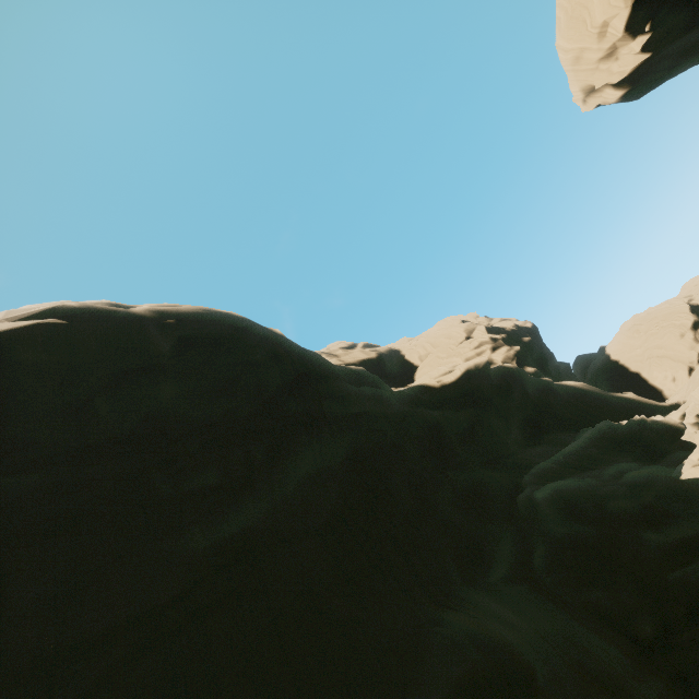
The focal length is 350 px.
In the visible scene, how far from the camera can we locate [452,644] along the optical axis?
40.9 ft

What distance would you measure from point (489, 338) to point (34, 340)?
4826cm

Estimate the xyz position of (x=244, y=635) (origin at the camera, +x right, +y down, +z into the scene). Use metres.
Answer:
(-3.80, 10.30, 12.60)

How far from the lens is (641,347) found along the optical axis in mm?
45406

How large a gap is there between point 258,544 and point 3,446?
11.6 meters

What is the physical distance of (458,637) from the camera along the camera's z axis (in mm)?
12672

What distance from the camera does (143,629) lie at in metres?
12.1

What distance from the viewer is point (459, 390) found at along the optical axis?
112 feet

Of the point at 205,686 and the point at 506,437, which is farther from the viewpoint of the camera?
the point at 506,437

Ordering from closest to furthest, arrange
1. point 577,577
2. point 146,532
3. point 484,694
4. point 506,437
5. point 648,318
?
point 484,694, point 146,532, point 577,577, point 506,437, point 648,318

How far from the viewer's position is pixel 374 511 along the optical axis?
1912 cm

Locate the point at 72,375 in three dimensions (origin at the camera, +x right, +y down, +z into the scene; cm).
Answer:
(-1414, 131, 1784)

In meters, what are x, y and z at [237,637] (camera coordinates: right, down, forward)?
(-3.99, 10.25, 12.45)

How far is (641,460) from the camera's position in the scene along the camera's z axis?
70.6ft

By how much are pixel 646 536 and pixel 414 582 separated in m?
9.74

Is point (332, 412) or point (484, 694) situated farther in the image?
point (332, 412)

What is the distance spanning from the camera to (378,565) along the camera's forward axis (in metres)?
16.4

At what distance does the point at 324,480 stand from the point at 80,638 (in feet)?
38.4

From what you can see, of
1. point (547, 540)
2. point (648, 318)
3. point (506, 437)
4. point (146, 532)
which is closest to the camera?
point (146, 532)

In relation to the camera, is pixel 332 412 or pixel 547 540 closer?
pixel 547 540

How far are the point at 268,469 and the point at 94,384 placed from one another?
10.1 meters

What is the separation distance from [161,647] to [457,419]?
74.4 ft

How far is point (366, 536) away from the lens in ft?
58.5
